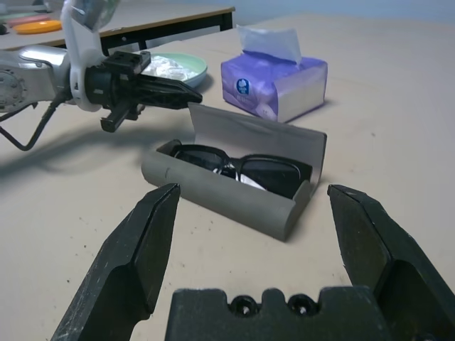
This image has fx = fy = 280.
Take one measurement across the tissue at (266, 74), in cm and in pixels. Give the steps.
Actual size ~ 14.6 cm
Edge pixels: (221, 72), (326, 77)
Size in the image = sqrt((326 - 221)**2 + (77 - 72)**2) = 105 px
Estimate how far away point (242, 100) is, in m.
0.388
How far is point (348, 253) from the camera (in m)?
0.100
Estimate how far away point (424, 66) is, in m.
0.524
